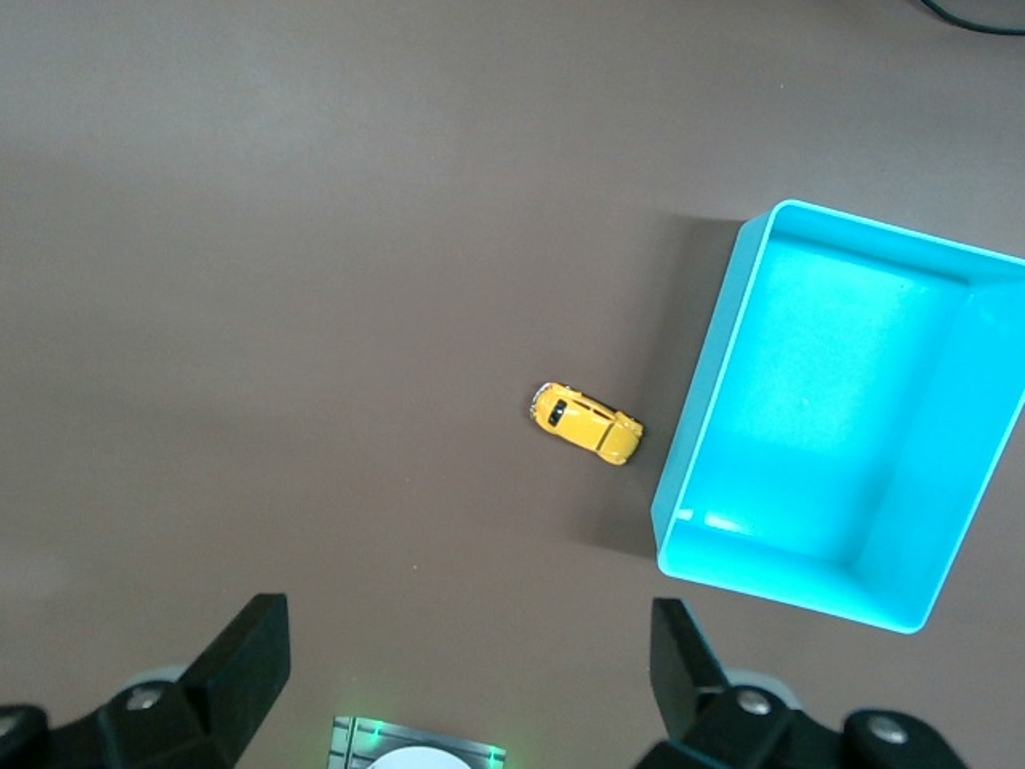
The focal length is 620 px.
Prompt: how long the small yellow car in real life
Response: It's about 0.110 m long.

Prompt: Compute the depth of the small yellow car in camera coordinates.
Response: Roughly 0.580 m from the viewpoint.

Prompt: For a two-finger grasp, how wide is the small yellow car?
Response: Somewhere near 0.044 m.

